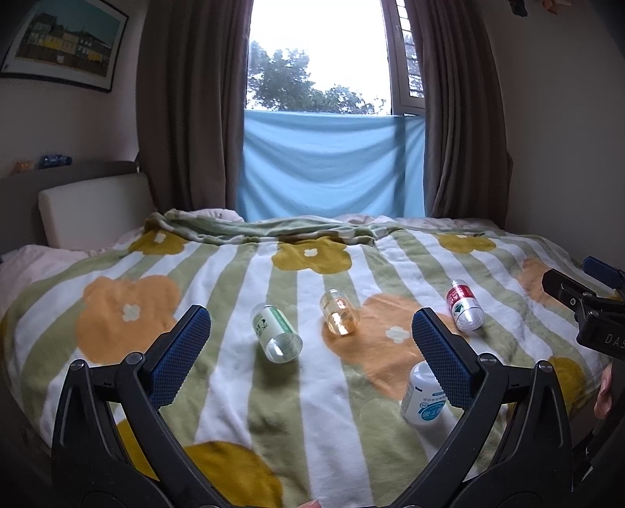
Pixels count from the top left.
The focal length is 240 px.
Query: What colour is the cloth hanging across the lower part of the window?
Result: The cloth is light blue.
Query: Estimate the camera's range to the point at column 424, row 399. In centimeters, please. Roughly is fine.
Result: ~20 cm
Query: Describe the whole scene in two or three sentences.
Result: A bed with a patterned cover stands in front of a window, with several small bottles or containers lying on it. Long curtains hang at either side of the window, and a framed picture is on the wall to the left. Dark gripper arms reach in from the bottom of the view.
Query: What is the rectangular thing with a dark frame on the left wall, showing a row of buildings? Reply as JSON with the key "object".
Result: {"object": "framed picture"}
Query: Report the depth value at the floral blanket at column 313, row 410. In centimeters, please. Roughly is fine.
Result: ~26 cm
